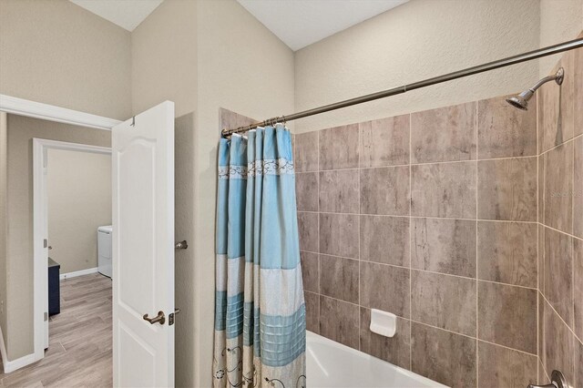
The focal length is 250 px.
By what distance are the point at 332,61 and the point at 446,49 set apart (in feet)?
2.35

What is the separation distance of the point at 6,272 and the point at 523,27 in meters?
4.06

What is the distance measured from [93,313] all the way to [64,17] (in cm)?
335

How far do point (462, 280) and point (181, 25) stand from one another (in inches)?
79.2

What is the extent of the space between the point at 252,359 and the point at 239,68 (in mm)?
1626

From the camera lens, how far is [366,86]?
162 centimetres

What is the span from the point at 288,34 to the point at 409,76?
90 cm

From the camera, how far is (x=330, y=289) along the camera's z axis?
5.69 ft

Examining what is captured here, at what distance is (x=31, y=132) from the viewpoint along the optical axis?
2252mm

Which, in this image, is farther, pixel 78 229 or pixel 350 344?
pixel 78 229

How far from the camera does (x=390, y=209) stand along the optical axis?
1.48 meters

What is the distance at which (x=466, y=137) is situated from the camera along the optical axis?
1.26 meters

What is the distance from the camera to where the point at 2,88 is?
1188 millimetres

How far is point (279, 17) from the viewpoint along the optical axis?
161 centimetres

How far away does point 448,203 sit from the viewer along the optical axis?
1.30 m

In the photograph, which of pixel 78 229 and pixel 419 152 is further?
pixel 78 229

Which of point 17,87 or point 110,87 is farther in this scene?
point 110,87

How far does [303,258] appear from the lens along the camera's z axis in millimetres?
1862

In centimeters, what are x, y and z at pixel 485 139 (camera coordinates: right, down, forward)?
(95, -27, 121)

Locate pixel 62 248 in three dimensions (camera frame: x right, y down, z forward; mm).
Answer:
(-4067, 962, 4395)

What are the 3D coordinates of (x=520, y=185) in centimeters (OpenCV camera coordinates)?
(105, -4, 114)

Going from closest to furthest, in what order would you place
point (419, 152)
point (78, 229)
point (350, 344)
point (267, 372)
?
point (267, 372)
point (419, 152)
point (350, 344)
point (78, 229)

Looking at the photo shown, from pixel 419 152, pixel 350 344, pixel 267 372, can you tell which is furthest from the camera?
pixel 350 344
